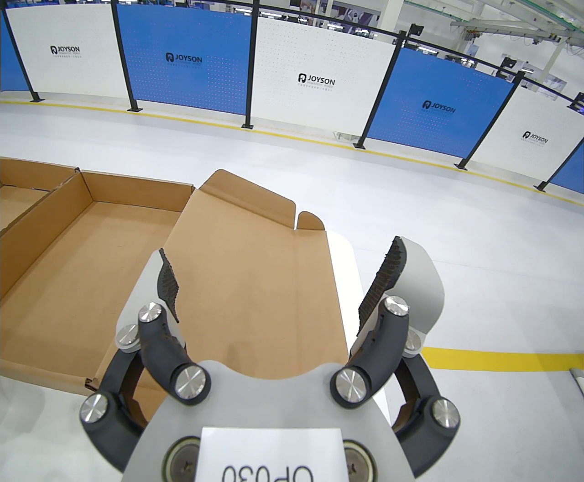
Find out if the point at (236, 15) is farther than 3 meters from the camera Nope.
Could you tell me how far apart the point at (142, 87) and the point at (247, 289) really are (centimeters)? Approximately 272.2 centimeters.
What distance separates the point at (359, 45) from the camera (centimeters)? Approximately 180.4 centimeters.
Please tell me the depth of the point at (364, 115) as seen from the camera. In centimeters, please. Approximately 222.5 centimeters.
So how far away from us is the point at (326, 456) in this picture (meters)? Approximately 0.047 meters.
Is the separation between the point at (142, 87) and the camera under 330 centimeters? Yep.
